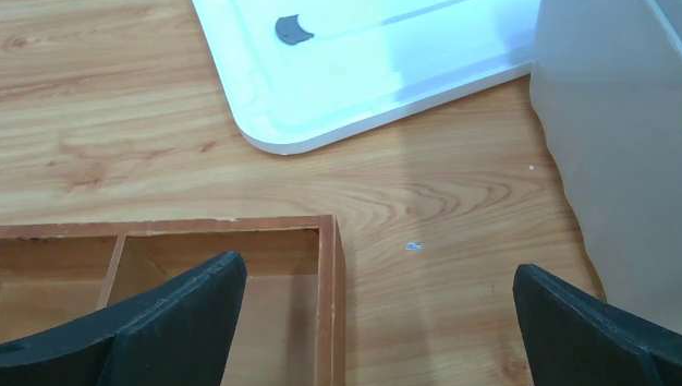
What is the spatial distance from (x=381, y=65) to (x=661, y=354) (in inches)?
10.06

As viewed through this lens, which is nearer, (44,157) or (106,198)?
(106,198)

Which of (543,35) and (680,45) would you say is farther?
(543,35)

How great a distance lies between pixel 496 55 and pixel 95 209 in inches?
10.09

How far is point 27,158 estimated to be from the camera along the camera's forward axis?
0.966ft

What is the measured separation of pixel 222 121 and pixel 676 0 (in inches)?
9.52

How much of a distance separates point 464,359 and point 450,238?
0.061m

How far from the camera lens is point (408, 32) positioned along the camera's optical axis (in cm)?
32.0

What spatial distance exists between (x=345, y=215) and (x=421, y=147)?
0.061m

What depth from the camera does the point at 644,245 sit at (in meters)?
0.158

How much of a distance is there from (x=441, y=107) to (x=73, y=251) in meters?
0.207

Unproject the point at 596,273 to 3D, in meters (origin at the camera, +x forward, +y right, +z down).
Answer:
(0.219, 0.125, 0.039)

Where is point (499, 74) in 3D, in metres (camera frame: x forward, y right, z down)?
(0.280, 0.096, -0.072)

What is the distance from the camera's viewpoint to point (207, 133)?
29.1 centimetres

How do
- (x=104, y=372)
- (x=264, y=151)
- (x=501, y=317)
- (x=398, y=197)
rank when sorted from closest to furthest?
(x=104, y=372) < (x=501, y=317) < (x=398, y=197) < (x=264, y=151)

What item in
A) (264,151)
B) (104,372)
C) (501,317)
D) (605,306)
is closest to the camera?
(104,372)

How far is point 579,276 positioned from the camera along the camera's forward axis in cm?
21.9

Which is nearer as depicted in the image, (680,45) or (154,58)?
(680,45)

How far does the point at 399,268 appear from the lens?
0.231 m

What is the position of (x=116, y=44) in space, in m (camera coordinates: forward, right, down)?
(0.346, -0.157, -0.104)

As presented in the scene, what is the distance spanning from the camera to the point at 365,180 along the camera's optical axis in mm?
261

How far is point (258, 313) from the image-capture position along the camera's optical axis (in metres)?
0.221

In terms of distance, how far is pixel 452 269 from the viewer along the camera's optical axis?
0.745ft
